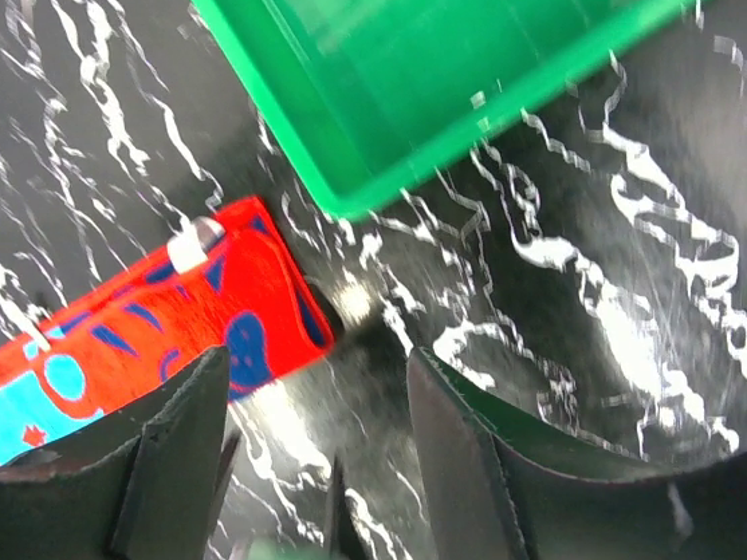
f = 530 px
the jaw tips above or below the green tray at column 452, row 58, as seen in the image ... below
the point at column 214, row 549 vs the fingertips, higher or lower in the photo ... lower
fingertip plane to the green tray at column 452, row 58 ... 19.6 cm
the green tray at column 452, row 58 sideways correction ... right: 7.2 cm
